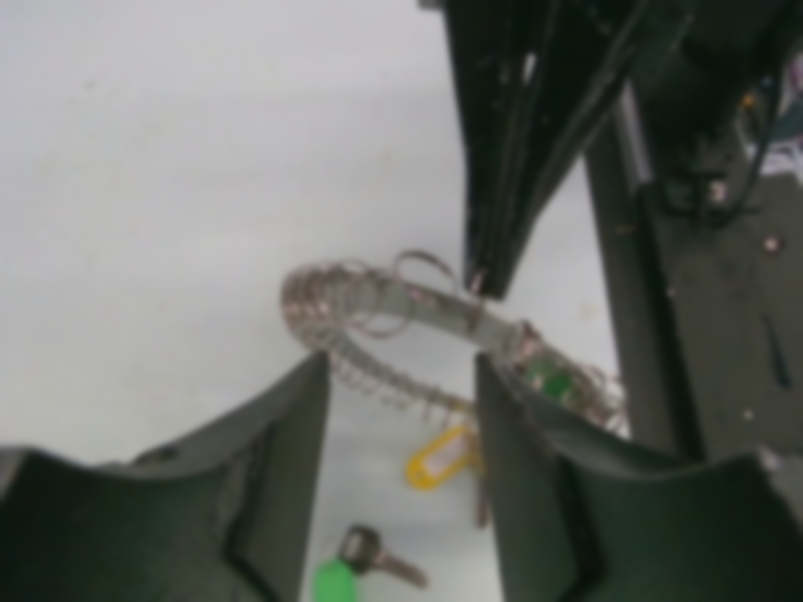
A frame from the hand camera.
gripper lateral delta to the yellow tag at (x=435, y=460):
right by 20 mm
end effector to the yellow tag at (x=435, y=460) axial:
35 mm
